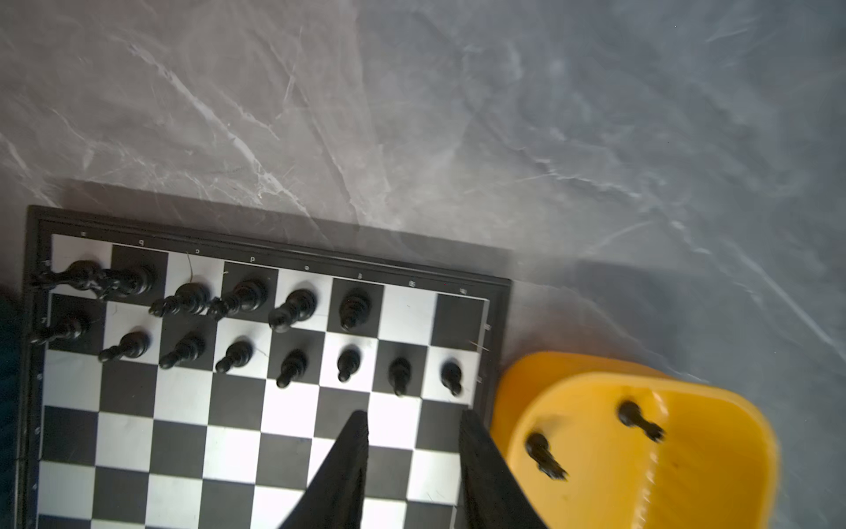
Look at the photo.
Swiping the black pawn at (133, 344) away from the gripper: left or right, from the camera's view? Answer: left
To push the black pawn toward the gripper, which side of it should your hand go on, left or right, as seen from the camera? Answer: left
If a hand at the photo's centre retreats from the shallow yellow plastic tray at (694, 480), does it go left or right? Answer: left
